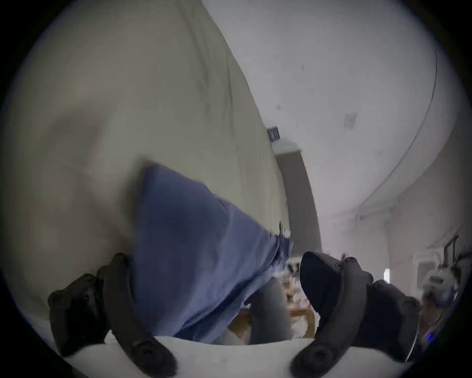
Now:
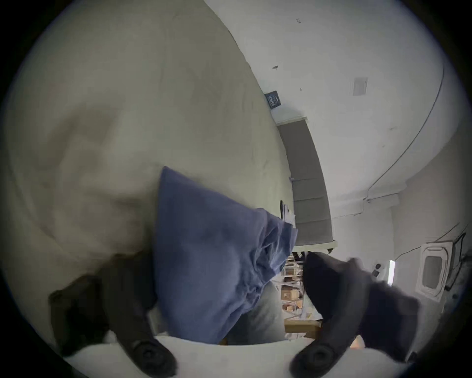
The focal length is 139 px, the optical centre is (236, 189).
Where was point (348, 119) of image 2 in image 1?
[339, 148]
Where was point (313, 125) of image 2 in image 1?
[307, 154]
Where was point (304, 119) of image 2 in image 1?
[299, 150]
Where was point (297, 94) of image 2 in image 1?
[294, 128]
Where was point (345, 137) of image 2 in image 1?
[336, 163]
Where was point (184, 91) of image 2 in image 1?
[243, 175]
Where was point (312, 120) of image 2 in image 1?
[305, 150]
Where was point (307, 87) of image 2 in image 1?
[303, 123]
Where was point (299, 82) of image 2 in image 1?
[297, 118]
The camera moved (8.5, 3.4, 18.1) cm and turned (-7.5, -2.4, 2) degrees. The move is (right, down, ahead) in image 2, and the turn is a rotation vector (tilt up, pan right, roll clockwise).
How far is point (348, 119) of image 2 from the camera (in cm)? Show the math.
Same point in image 1: (339, 148)
Lens distortion: too large to triangulate
Depth ≈ 113.1 cm
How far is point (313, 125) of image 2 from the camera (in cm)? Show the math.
Same point in image 1: (307, 154)
Lens distortion: too large to triangulate
Depth ≈ 132.2 cm
